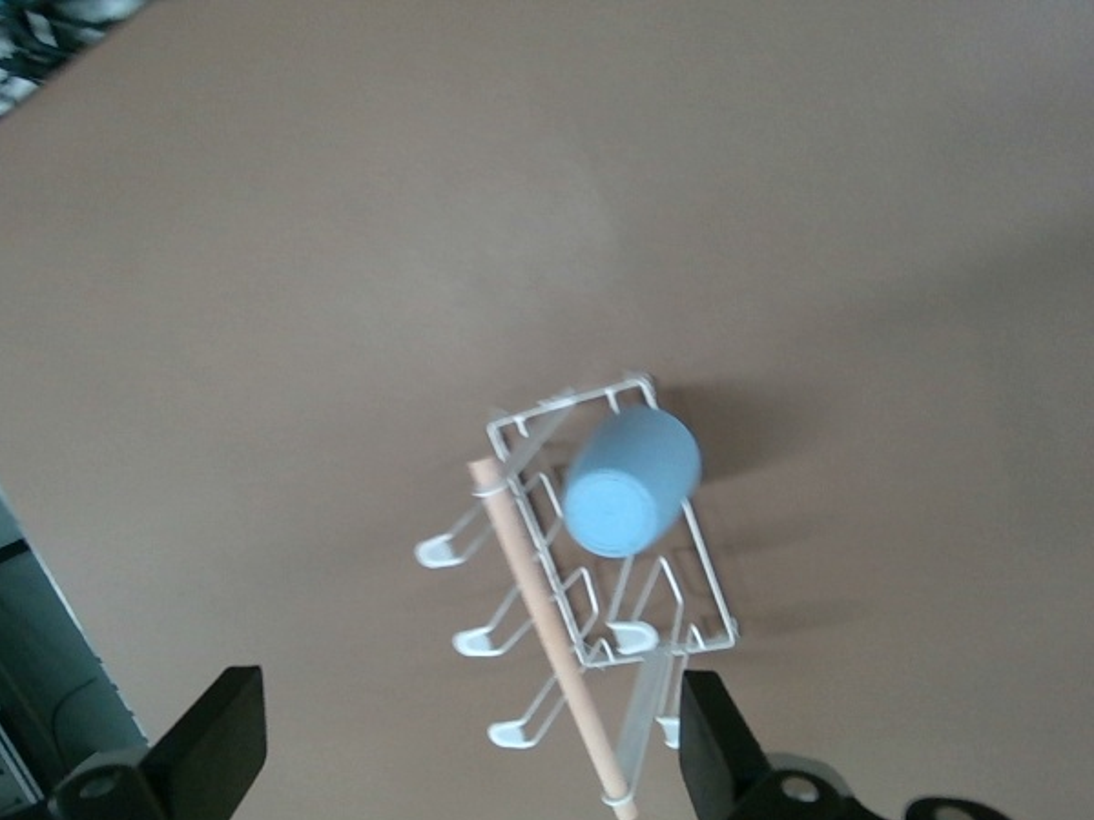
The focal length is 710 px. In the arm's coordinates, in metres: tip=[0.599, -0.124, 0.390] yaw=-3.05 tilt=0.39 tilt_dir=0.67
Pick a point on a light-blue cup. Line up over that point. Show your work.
Light-blue cup: pixel (629, 478)
Where the gripper would land: (677, 378)
Gap right in the picture: about -0.005 m
Gap up in the picture: about -0.023 m
Picture right, in the arm's axes = (cos(yaw), sin(yaw)) = (cos(-3.05), sin(-3.05)) = (-0.996, -0.091)
Picture up, in the arm's axes = (-sin(yaw), cos(yaw)) = (0.091, -0.996)
Move = gap right * picture right + gap up * picture up = -0.005 * (-0.996, -0.091) + (-0.023) * (0.091, -0.996) = (0.003, 0.023) m
New position = tip + move = (0.599, -0.124) + (0.003, 0.023) = (0.602, -0.101) m
Distance to move = sqrt(0.003^2 + 0.023^2) = 0.023 m
Already lined up (within 0.02 m)? 0.023 >= 0.02, so no
